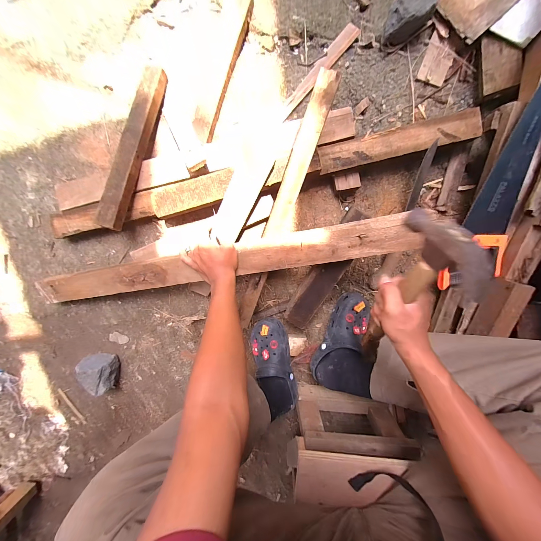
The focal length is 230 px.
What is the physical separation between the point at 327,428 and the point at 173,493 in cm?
61.0

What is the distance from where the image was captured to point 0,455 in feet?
2.465

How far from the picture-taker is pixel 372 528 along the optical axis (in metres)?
0.355

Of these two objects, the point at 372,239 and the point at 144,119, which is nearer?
the point at 372,239

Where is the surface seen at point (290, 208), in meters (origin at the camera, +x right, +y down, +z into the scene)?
(0.040, -0.125, 0.460)

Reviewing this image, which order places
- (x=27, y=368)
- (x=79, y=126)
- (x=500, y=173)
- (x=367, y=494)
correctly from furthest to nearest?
(x=27, y=368), (x=79, y=126), (x=500, y=173), (x=367, y=494)

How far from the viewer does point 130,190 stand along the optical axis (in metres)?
0.538

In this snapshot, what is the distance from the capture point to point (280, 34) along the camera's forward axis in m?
0.554

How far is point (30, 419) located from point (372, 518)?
3.278 feet

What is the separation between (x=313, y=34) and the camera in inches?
21.69

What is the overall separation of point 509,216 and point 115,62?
38.93 inches

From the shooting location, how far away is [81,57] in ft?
1.839

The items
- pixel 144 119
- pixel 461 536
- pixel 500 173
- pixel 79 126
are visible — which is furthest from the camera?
pixel 79 126

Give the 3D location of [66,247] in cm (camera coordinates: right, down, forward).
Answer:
(-55.7, -6.2, 62.3)

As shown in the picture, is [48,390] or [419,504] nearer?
[419,504]

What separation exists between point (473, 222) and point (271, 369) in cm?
57.3

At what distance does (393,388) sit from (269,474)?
1.796ft

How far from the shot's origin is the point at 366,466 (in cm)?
41.0

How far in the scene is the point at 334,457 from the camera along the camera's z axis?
0.421 meters

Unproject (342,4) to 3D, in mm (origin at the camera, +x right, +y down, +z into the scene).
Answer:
(170, -631, 542)

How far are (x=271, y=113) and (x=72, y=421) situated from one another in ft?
3.509

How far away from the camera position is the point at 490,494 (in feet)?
0.849

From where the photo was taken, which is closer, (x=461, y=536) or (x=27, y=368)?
(x=461, y=536)
